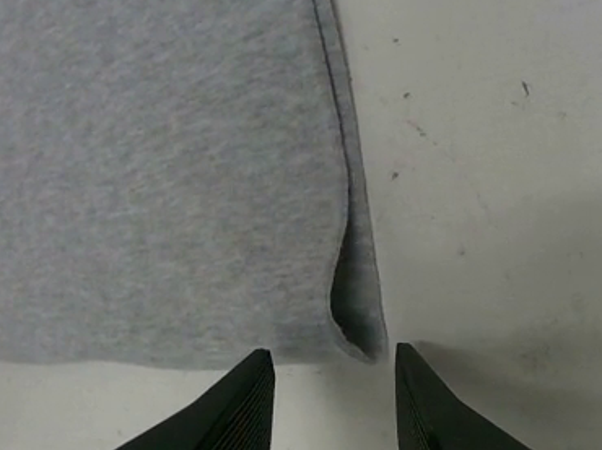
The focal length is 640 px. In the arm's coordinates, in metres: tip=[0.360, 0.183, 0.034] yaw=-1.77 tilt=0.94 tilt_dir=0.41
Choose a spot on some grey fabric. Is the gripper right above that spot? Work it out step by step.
Grey fabric: at (96, 158)
Going straight down, the gripper lands at: (364, 348)
Error right in the picture ≈ -0.110 m
Error up in the picture ≈ 0.051 m
Picture right, in the arm's axes = (cos(yaw), sin(yaw)) = (cos(-1.77), sin(-1.77)) = (-0.198, -0.980)
Picture up, in the arm's axes = (-sin(yaw), cos(yaw)) = (0.980, -0.198)
Move = error right × picture right + error up × picture up = -0.110 × (-0.198, -0.980) + 0.051 × (0.980, -0.198) = (0.072, 0.098) m
New position = tip + move = (0.360, 0.183) + (0.072, 0.098) = (0.432, 0.281) m
Length of the move = √(0.072² + 0.098²) = 0.122 m
Lined up (within 0.02 m)? 0.122 ≥ 0.02, so no
